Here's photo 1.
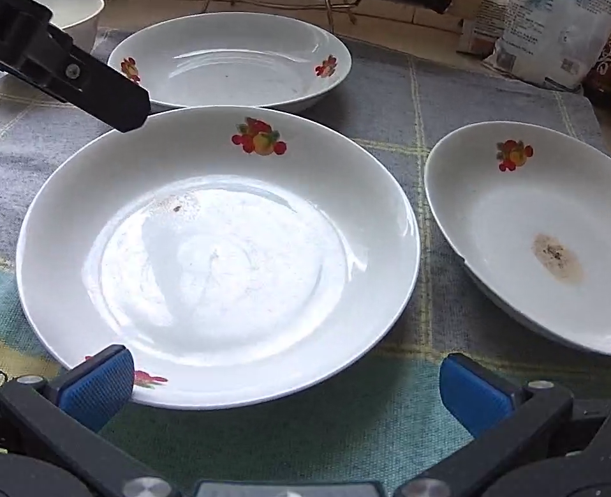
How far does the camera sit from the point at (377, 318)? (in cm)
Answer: About 18.5 centimetres
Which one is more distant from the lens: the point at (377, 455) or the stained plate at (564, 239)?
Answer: The stained plate at (564, 239)
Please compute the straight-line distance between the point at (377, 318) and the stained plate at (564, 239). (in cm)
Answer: About 15.3 centimetres
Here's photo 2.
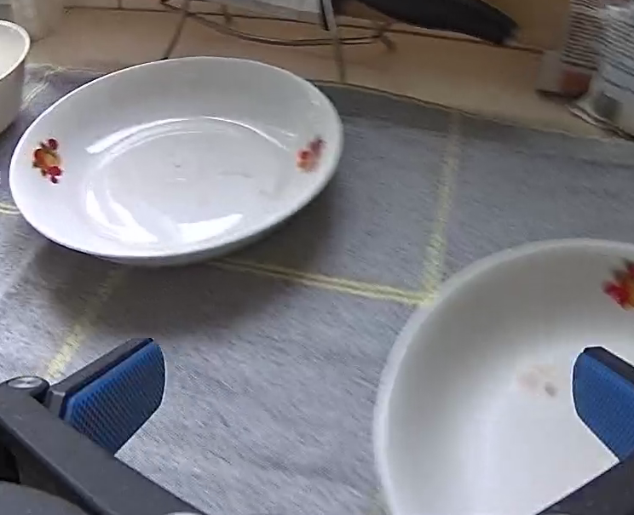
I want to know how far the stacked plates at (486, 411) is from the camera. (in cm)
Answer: About 23.9 centimetres
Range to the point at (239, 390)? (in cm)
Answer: About 25.3 centimetres
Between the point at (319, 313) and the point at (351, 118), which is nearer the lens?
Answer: The point at (319, 313)
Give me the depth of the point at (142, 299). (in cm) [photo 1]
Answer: About 20.5 centimetres
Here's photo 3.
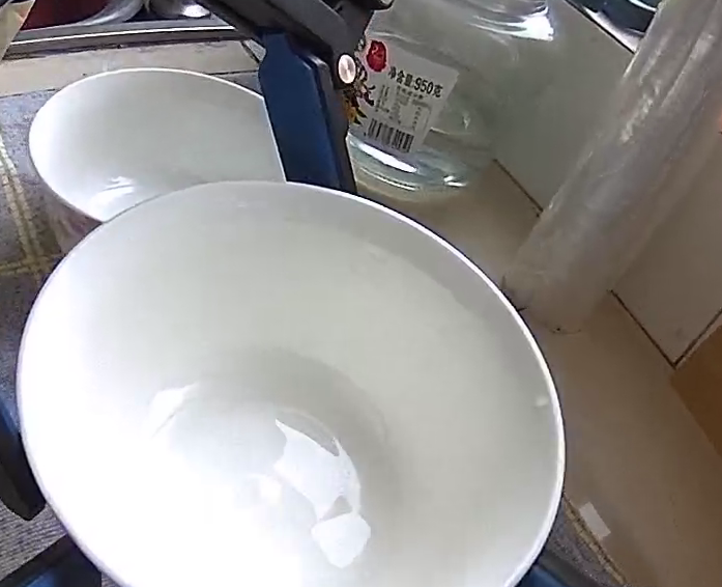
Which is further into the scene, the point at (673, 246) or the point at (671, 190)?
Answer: The point at (673, 246)
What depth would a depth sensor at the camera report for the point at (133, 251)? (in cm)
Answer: About 14.9 centimetres
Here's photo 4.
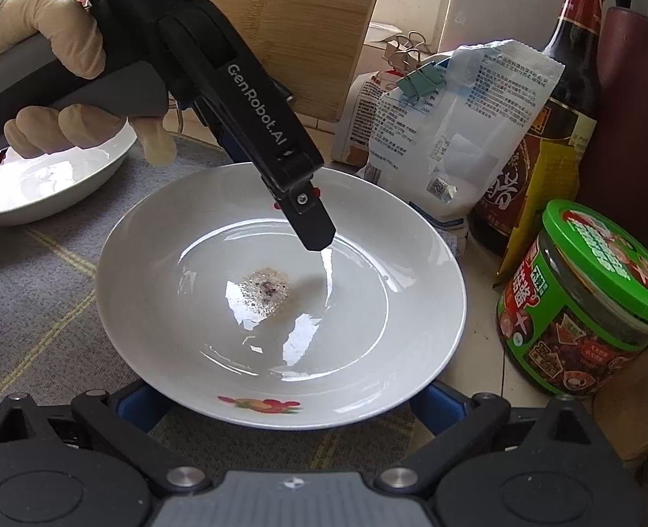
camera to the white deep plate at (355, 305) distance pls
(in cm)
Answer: About 18.9 centimetres
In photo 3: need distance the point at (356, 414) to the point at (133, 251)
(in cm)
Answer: About 5.8 centimetres
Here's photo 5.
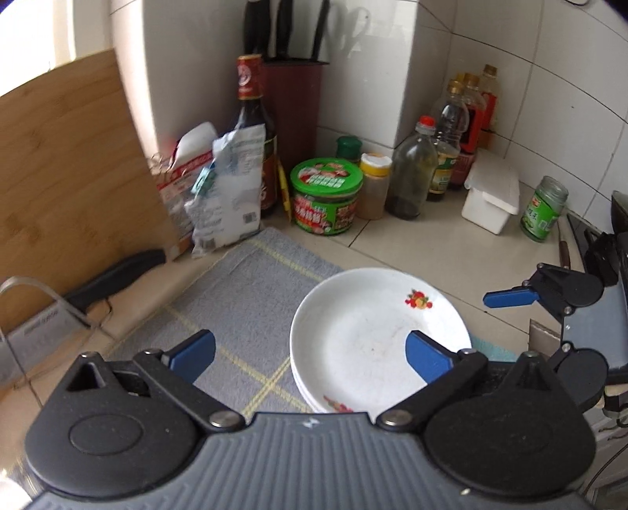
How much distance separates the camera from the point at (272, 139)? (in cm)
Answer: About 37.0 centimetres
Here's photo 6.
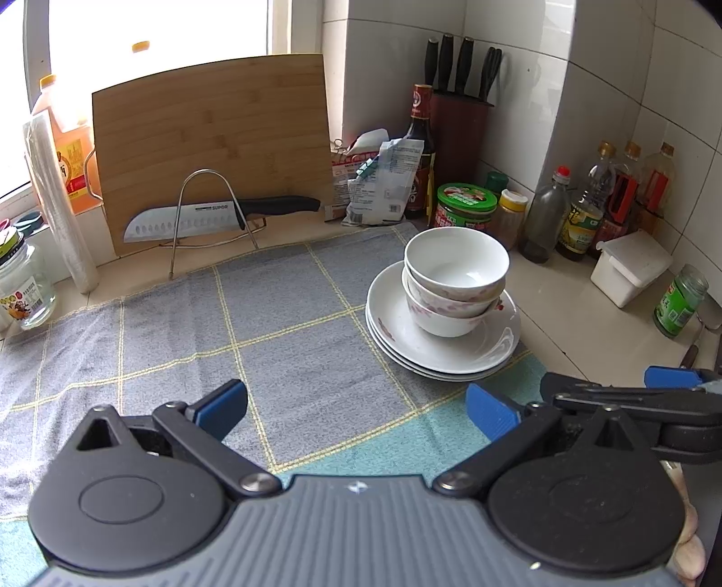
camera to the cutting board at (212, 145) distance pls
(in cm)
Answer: About 40.5 centimetres
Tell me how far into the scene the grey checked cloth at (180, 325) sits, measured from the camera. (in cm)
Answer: About 38.7 centimetres
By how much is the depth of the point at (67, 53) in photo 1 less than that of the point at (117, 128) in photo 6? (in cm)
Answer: 19.8 centimetres
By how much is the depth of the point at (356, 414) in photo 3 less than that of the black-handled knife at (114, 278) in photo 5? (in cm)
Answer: 8.6 centimetres
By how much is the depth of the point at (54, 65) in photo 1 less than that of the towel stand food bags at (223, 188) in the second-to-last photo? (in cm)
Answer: 22.6 centimetres
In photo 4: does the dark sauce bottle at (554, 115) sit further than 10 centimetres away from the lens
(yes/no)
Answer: Yes
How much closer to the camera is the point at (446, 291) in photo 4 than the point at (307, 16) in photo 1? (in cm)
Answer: 30.5 centimetres
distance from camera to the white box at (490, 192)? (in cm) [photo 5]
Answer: About 42.9 centimetres
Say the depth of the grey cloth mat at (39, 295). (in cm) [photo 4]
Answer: About 16.2 centimetres
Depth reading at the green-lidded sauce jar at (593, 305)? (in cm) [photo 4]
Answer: About 13.7 centimetres
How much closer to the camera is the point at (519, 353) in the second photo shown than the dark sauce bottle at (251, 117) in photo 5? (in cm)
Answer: 8.9 centimetres
